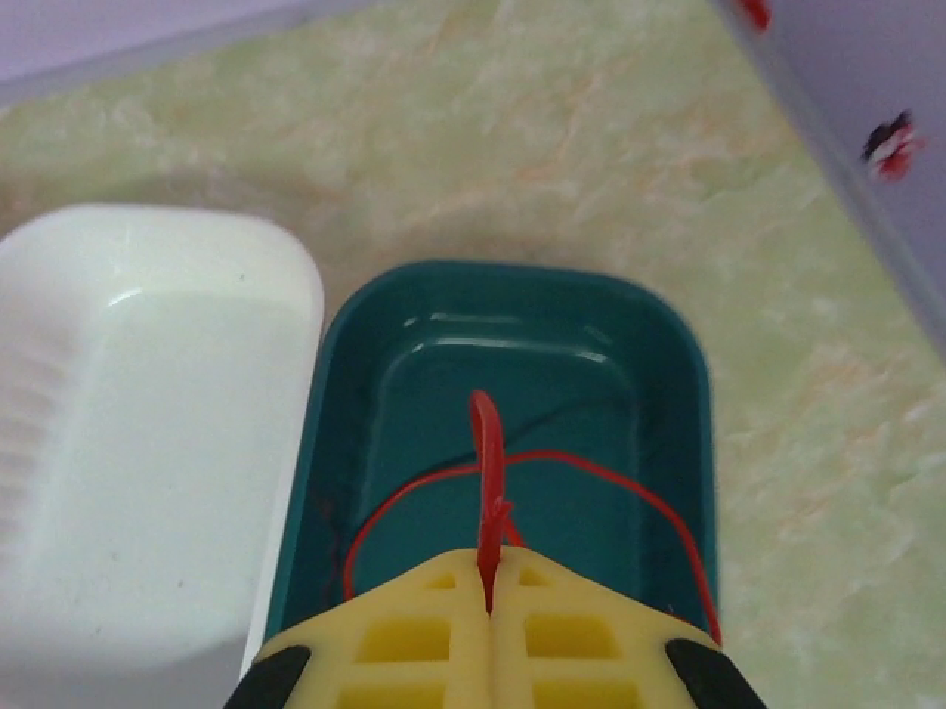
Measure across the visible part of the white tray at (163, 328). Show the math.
True size ≈ 21.5 cm
Edge pixels: (161, 209), (161, 671)
Apparent size = 671 − 209 = 462 px
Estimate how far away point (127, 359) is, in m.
0.308
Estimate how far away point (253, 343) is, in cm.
31.1
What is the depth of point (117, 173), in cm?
35.0
